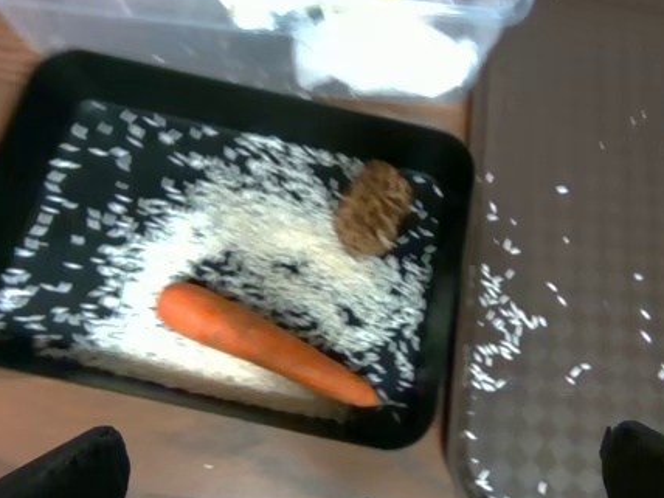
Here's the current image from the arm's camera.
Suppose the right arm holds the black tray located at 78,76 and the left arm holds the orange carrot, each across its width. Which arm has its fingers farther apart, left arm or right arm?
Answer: Right arm
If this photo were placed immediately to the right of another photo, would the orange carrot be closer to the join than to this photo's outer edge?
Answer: Yes
